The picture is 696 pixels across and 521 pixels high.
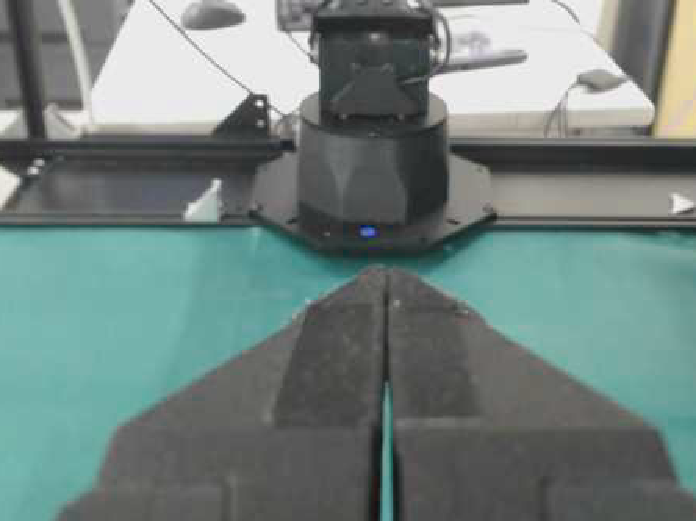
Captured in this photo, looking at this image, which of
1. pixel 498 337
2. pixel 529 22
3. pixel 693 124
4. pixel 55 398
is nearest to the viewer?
pixel 498 337

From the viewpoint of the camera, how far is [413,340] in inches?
4.79

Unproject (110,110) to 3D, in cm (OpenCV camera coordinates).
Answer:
(-25.6, -16.2, 110.9)

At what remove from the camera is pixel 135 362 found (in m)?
0.661

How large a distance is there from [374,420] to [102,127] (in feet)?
3.370

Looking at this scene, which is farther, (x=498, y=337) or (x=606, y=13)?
(x=606, y=13)

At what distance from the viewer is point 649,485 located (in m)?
0.084

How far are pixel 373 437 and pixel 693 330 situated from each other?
0.643 meters

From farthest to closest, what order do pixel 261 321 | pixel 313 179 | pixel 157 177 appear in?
pixel 157 177 → pixel 313 179 → pixel 261 321

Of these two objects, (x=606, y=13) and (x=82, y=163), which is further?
(x=606, y=13)

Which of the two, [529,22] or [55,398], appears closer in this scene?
[55,398]

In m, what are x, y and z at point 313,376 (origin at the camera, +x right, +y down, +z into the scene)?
(-0.004, 0.012, 0.108)

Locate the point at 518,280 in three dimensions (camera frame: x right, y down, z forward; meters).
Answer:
(0.128, 0.015, 0.761)

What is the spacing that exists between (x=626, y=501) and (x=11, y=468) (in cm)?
53.9

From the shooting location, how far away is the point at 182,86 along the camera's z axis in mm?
1176

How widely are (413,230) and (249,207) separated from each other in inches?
5.47

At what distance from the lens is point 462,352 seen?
0.115 m

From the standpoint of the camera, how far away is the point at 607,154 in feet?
3.137

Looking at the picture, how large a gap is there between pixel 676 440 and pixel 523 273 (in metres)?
0.211

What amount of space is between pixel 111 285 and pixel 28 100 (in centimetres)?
32.4

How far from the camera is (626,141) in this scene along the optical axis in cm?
97.1

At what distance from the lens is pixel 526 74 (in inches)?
48.04

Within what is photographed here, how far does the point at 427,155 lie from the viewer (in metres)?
0.773
